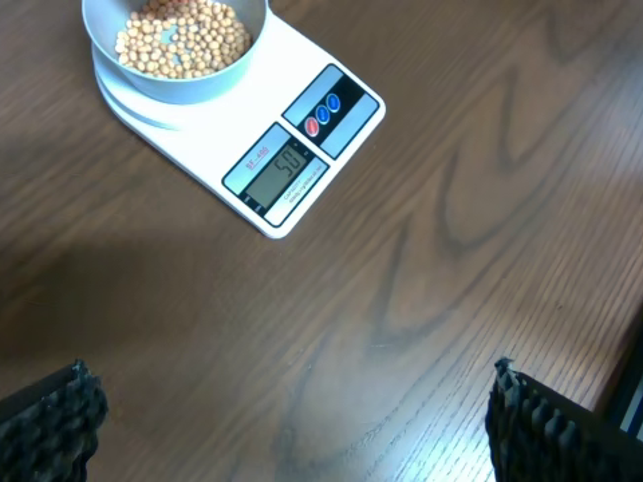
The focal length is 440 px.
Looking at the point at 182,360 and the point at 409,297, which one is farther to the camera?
the point at 409,297

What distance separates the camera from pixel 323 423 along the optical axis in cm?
30.4

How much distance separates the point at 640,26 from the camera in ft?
1.524

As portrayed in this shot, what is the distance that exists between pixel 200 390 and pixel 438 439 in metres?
0.173

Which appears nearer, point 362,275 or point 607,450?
point 607,450

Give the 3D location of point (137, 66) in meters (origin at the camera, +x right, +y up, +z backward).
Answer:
(-0.134, 0.127, -0.307)

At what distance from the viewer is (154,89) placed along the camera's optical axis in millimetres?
286

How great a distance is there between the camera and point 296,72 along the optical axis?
35.3cm

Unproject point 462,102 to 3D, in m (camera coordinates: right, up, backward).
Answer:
(0.128, 0.126, -0.400)

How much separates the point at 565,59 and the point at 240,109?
0.328 metres

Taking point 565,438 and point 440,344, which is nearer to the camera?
point 565,438

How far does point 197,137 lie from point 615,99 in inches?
15.60

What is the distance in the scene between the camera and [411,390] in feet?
1.055

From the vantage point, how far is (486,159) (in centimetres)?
38.8

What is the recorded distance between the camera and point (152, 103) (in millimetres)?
307

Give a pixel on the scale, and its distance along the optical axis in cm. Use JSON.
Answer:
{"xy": [310, 81], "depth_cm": 35.5}

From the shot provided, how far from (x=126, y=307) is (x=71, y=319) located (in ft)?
0.123

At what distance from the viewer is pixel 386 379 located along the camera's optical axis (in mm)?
321
